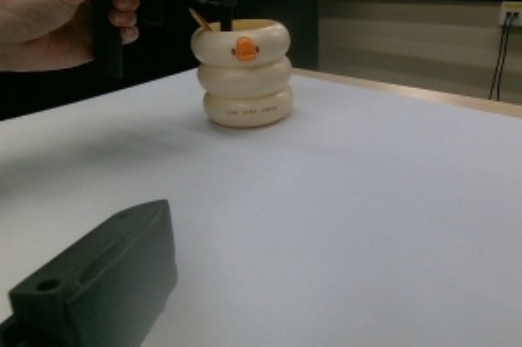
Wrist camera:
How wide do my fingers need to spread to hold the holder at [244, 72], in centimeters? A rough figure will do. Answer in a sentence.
For the holder at [244, 72], the width is 10 centimeters.
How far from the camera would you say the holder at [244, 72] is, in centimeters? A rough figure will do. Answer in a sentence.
The distance from the camera to the holder at [244, 72] is 38 centimeters.
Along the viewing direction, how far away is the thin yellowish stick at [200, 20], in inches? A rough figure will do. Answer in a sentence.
From the viewpoint of this photo, the thin yellowish stick at [200, 20] is 14 inches away.
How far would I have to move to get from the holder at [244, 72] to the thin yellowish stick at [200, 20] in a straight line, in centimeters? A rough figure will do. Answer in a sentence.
distance from the holder at [244, 72] to the thin yellowish stick at [200, 20] is roughly 6 centimeters
